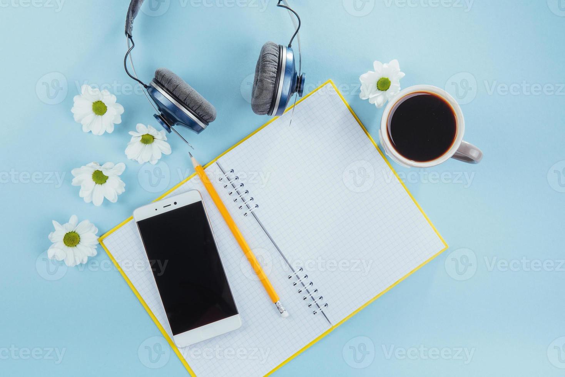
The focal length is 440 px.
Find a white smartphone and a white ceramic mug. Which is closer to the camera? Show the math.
White smartphone: pixel (188, 269), depth ≈ 45.3 cm
White ceramic mug: pixel (454, 149), depth ≈ 39.9 cm
Depths: 39.9 < 45.3
Answer: white ceramic mug
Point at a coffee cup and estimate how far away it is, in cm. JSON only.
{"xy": [425, 129], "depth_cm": 40.8}
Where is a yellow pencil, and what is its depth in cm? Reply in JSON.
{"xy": [239, 236], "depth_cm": 45.2}
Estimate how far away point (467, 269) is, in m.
0.47
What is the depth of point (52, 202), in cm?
46.5
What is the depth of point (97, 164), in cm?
44.8
